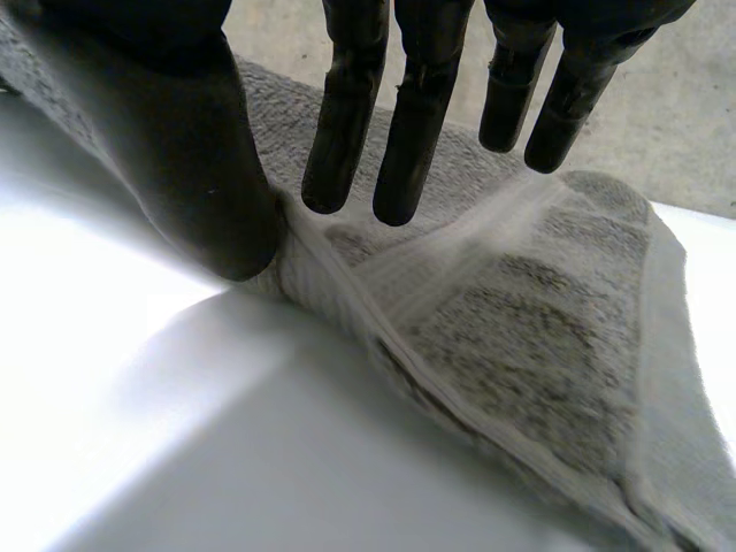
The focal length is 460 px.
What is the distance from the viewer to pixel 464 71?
2.017 feet

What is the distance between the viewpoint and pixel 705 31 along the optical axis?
19.79 inches

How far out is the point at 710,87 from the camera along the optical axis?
1.688 ft

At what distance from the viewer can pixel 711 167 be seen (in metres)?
0.534

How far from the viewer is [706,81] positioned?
20.21 inches

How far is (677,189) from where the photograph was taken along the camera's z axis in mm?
553

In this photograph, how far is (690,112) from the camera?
527 millimetres

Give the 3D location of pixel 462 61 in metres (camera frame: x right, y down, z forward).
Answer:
(0.134, -0.286, 0.612)

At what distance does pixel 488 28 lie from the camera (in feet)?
1.934

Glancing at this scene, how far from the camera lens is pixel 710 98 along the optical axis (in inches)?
20.35
